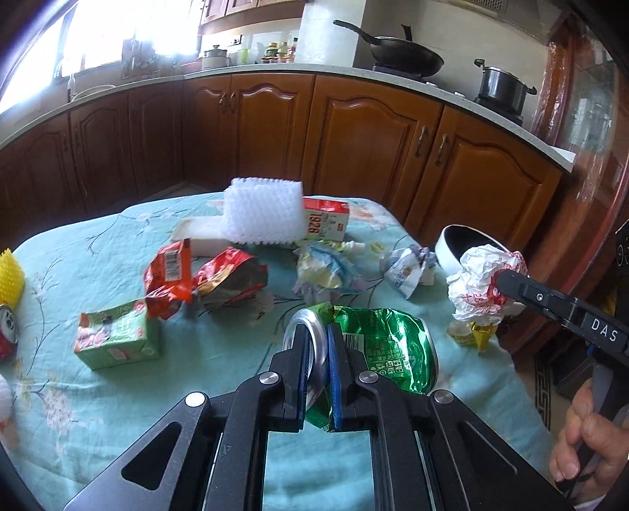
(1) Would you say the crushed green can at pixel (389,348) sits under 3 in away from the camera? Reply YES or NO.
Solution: NO.
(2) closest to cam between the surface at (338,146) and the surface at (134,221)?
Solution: surface at (134,221)
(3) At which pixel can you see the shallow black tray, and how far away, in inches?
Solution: Not found.
